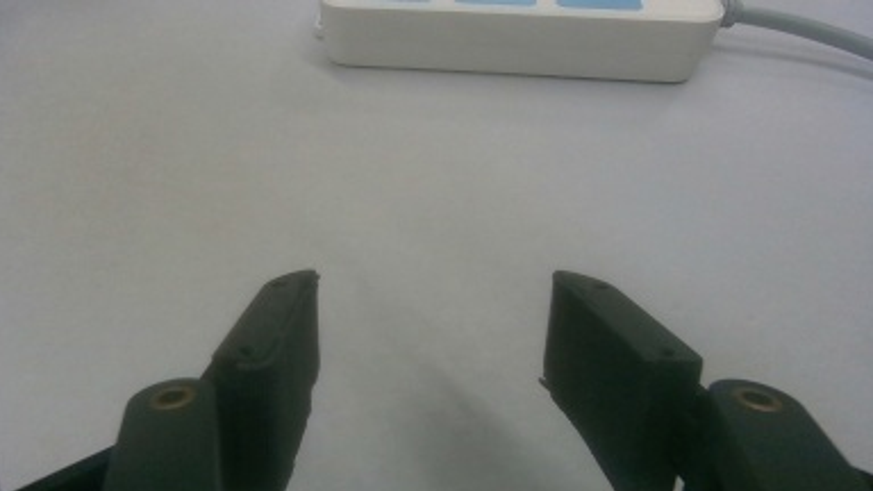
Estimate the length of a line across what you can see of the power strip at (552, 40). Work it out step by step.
Real size ~ 15.9 cm
Edge pixels: (326, 40), (710, 40)
Size in the image = 710 - 326 = 384 px
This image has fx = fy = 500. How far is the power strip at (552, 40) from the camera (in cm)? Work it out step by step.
Distance from the camera = focal length * real size / size in the image = 500 * 15.9 / 384 = 20.7 cm
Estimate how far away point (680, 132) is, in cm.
19.8
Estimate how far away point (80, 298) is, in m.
0.16
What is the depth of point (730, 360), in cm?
14.1
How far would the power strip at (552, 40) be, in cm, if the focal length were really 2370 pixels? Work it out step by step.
Distance from the camera = focal length * real size / size in the image = 2370 * 15.9 / 384 = 98.1 cm
